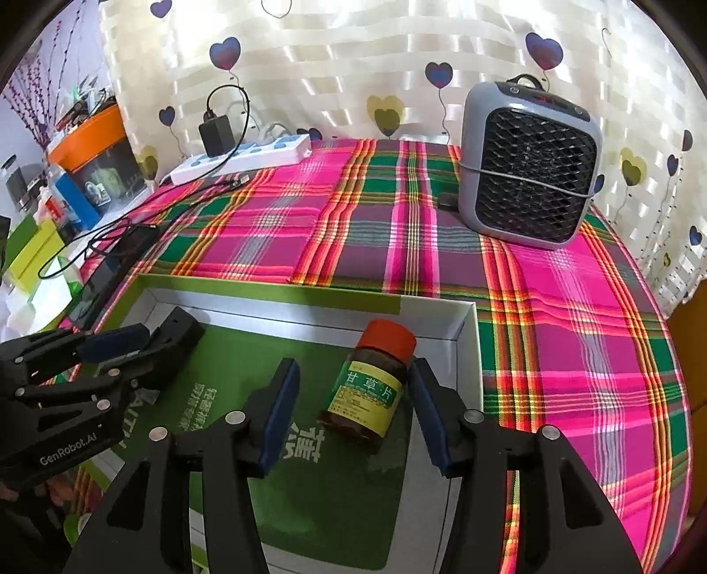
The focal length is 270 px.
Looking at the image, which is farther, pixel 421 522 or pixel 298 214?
pixel 298 214

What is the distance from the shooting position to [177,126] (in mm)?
393

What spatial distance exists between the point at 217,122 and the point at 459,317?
0.431 m

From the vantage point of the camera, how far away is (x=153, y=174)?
38.8 centimetres

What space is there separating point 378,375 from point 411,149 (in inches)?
14.20

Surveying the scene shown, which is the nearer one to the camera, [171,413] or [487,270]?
[171,413]

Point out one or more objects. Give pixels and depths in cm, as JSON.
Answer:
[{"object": "grey fan heater", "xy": [528, 164], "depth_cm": 14.5}, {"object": "yellow-green label", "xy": [371, 384], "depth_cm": 11.0}]

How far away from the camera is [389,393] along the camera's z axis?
0.364 feet

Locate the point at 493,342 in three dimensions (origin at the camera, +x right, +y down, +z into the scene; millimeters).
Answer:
(85, 28, 146)

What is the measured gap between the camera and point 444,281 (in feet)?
0.593

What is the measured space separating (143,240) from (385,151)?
1.136 feet

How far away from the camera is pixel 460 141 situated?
36.6 cm

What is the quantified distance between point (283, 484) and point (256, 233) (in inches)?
8.11

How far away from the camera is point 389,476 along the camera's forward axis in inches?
4.13

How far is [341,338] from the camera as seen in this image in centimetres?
15.4

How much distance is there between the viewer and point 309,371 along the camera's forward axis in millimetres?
144

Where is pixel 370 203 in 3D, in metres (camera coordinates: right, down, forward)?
(0.019, -0.091, 0.254)
